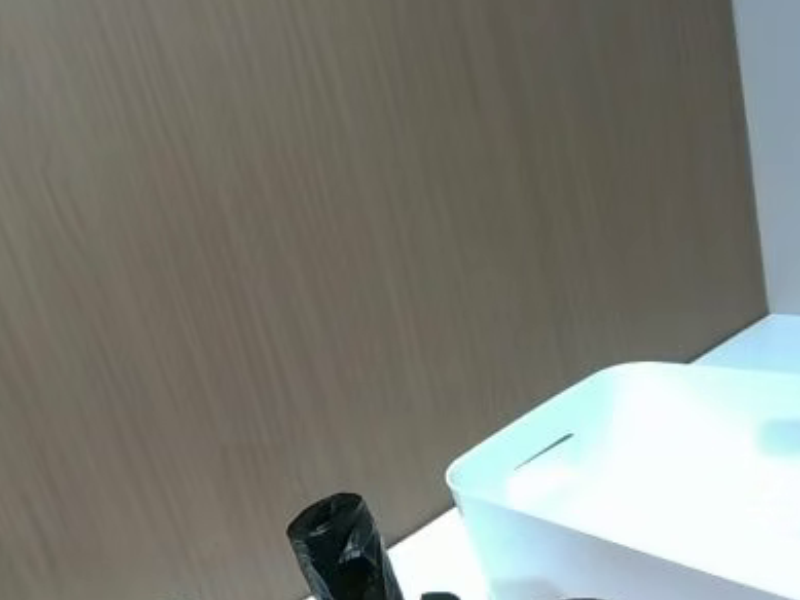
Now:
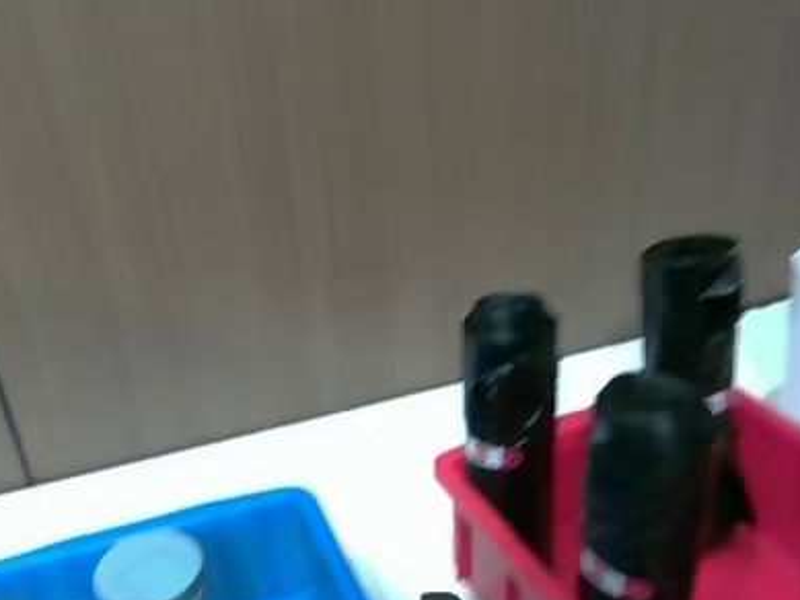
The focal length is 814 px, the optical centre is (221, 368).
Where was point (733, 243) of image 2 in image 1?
[359, 499]
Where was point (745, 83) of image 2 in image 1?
[384, 317]
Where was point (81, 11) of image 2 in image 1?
out of view
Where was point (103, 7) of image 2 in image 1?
out of view
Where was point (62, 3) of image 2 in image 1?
out of view
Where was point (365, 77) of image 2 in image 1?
[34, 402]
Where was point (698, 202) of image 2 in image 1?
[385, 421]
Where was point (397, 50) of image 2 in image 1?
[58, 372]
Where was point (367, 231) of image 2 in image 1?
[82, 536]
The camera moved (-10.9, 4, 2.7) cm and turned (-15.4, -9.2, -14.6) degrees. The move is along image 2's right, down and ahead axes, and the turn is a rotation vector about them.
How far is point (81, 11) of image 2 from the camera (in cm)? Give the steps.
In image 1: out of view, so can't triangulate
Depth by eye: about 44.5 cm
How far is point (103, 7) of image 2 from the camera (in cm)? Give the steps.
In image 1: out of view, so can't triangulate
Depth by eye: about 44.6 cm
